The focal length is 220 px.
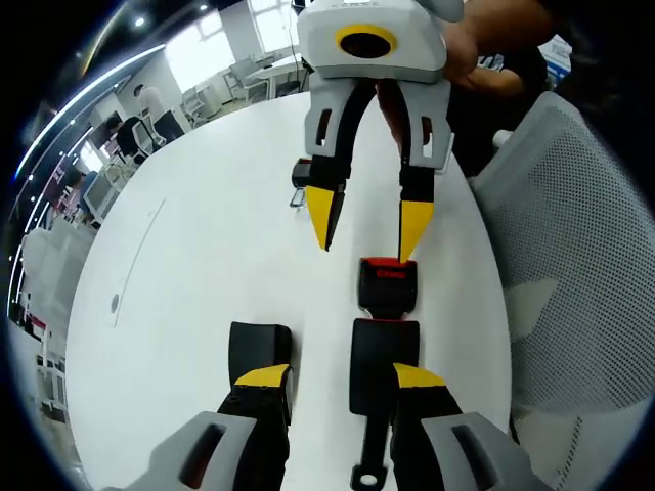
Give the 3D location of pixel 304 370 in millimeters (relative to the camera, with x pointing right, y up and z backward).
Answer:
(-28, -98, -170)

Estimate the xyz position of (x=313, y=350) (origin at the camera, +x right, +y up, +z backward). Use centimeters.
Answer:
(-2.0, -8.0, -17.8)

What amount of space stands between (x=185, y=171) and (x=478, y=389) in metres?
0.61

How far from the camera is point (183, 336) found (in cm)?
19.6

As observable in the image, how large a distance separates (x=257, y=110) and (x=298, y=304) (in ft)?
1.85

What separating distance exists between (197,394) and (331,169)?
25.4 cm

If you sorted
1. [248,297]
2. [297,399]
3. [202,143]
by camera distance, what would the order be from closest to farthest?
[297,399]
[248,297]
[202,143]

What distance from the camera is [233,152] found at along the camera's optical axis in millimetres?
363

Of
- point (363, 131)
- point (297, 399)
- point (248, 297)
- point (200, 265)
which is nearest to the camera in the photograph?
point (297, 399)

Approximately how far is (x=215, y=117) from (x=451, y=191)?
3.67 m

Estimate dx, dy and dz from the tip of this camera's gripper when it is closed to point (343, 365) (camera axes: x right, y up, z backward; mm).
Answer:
(3, -32, -53)

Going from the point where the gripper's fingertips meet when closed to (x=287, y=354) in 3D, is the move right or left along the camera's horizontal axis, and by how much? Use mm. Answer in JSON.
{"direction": "left", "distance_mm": 44}

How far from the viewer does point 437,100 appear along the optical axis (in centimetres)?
9.9

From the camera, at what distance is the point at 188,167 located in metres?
0.38

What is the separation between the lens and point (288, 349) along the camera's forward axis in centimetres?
16.6

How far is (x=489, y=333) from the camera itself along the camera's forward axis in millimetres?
158

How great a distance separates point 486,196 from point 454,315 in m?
0.18

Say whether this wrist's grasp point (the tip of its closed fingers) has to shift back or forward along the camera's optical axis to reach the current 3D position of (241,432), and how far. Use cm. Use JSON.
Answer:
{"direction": "back", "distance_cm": 7.0}

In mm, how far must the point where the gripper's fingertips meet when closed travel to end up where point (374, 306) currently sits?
65

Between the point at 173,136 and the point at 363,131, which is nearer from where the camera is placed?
the point at 363,131

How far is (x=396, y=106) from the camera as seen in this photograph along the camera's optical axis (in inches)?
5.07

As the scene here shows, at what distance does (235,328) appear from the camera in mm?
163

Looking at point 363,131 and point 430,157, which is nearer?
point 430,157

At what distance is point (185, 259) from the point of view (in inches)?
9.80

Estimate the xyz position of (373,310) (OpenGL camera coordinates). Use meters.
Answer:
(0.030, -0.042, -0.172)

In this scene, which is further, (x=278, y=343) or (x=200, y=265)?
(x=200, y=265)

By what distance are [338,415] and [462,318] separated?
0.457 ft
